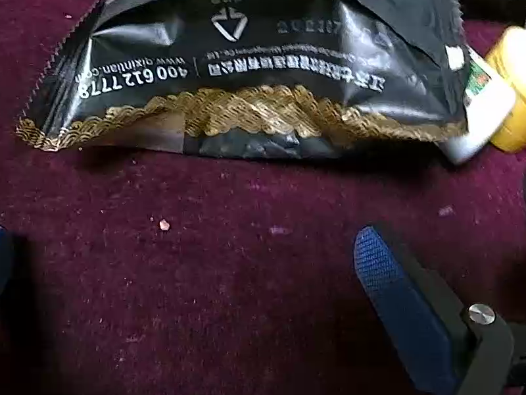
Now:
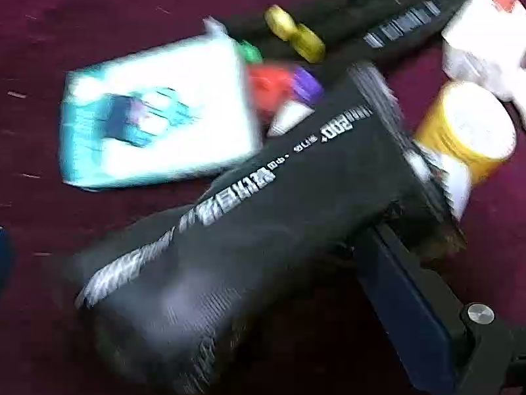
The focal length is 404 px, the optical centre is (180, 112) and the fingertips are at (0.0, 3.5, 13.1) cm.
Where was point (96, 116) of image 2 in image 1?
out of view
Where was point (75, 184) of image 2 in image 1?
out of view
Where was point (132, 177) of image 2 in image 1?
out of view
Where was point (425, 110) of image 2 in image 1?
[489, 49]
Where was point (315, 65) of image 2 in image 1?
out of view
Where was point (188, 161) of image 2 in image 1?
out of view
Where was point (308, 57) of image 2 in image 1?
out of view
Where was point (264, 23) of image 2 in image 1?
out of view
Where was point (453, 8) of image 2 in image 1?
out of view
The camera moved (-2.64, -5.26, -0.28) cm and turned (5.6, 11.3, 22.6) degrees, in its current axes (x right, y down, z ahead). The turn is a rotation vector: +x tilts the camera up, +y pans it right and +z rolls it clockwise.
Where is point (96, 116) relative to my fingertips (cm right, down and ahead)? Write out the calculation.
Match in image 1: out of view, so can't triangulate
Estimated depth ≈ 15.4 cm
Right of the camera = (x − centre x) × depth ÷ focal length = (96 − 180) × 15.4 ÷ 404 = -3.2 cm
Down from the camera = (y − centre y) × depth ÷ focal length = (116 − 112) × 15.4 ÷ 404 = 0.2 cm
Offset = (right, down, depth) − fingertips = (-3.2, 0.2, 15.4) − (0.0, 3.5, 13.1) = (-3.2, -3.3, 2.3) cm
Between the fingers? no
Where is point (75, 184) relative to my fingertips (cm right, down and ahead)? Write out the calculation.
Match in image 1: out of view, so can't triangulate
Estimated depth ≈ 14.8 cm
Right of the camera ≈ -4.0 cm
Down from the camera ≈ 2.7 cm
Offset = (right, down, depth) − fingertips = (-4.0, 2.7, 14.8) − (0.0, 3.5, 13.1) = (-4.0, -0.8, 1.7) cm
Between the fingers? no
